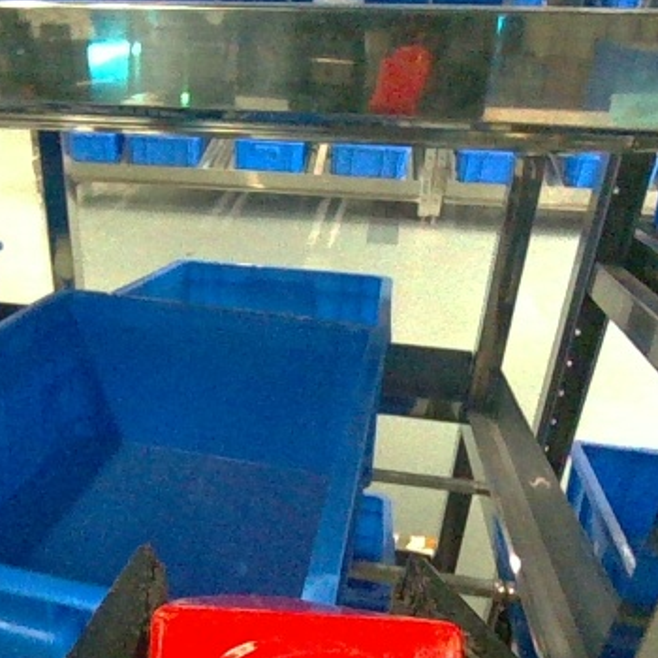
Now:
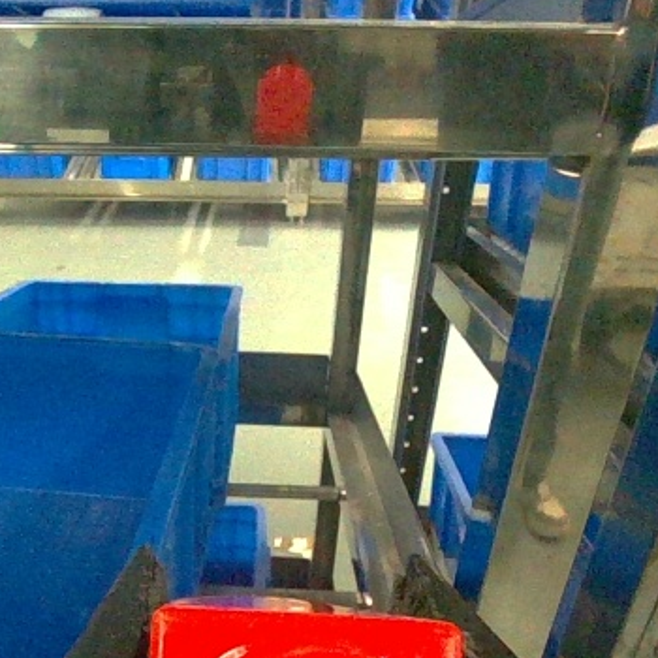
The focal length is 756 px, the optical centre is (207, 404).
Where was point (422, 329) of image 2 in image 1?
[575, 332]
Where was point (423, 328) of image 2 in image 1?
[577, 330]
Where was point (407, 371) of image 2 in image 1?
[554, 373]
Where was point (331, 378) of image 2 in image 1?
[475, 375]
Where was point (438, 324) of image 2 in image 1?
[594, 327]
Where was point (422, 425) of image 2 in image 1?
[564, 431]
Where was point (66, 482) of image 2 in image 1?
[222, 447]
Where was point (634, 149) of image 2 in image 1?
out of view
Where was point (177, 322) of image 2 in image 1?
[324, 309]
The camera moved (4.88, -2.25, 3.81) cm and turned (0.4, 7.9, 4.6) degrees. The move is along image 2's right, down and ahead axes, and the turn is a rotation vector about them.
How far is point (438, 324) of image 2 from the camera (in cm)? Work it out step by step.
Same point in image 1: (594, 327)
Lens distortion: small
Without the rotation = (594, 327) rotated by (-0.4, -7.9, -4.6) degrees = (464, 312)
Parallax in x = 464 − 438 = 26 px
Pixels from centre = 464 − 207 = 257 px
Depth = (focal length × move right − pixels from centre × move ahead) / parallax = (756 × 4.88 − 257 × 3.81) / 26 = (3689.28 − 979.17) / 26 = 2710.11 / 26 = 104.2 cm
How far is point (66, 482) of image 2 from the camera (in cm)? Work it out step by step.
Same point in image 1: (222, 447)
Lens distortion: small
Without the rotation = (222, 447) rotated by (-0.4, -7.9, -4.6) degrees = (121, 455)
Parallax in x = 121 − 66 = 55 px
Pixels from centre = 121 − 207 = -86 px
Depth = (focal length × move right − pixels from centre × move ahead) / parallax = (756 × 4.88 − (-86) × 3.81) / 55 = (3689.28 − (-327.66)) / 55 = 4016.94 / 55 = 73.0 cm
